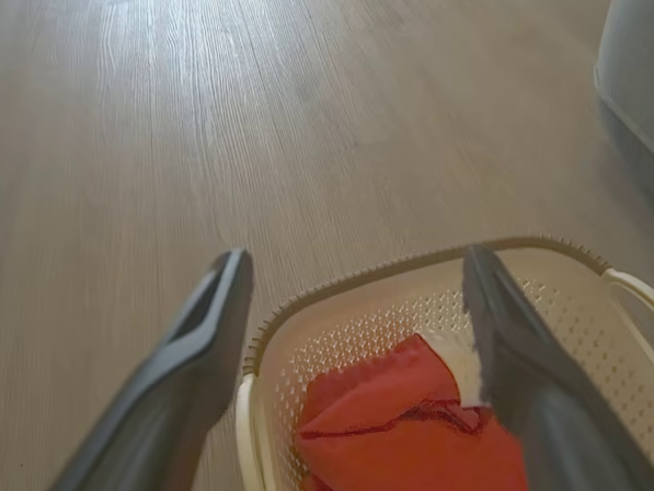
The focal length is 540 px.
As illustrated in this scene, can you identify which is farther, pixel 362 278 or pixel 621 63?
pixel 621 63

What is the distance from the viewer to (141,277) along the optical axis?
0.646m

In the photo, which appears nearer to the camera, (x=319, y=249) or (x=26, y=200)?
(x=319, y=249)

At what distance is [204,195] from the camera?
0.715 m

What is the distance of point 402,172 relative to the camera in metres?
0.698

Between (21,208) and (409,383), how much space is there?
58.7cm

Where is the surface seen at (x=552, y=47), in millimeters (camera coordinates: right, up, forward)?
(375, 330, 841)

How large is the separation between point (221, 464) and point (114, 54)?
763mm

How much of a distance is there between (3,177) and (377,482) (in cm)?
68.1

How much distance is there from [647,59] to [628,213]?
7.65 inches

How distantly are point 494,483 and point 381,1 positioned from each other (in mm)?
867

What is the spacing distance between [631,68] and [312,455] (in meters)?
0.490

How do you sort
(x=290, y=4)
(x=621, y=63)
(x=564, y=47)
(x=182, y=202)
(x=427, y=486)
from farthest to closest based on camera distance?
(x=290, y=4) > (x=564, y=47) > (x=182, y=202) > (x=621, y=63) > (x=427, y=486)

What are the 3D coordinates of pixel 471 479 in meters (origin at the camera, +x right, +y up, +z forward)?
(0.108, -0.174, 0.405)

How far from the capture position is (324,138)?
757 mm

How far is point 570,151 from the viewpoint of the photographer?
69.2cm

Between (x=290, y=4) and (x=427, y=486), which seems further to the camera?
(x=290, y=4)

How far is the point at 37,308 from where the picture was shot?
641mm

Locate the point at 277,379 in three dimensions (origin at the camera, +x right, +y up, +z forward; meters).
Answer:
(-0.037, -0.100, 0.417)

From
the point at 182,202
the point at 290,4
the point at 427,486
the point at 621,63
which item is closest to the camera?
the point at 427,486

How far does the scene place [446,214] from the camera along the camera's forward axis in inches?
25.51

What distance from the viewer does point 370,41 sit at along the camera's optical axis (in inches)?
35.61

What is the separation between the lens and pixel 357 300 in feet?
1.426
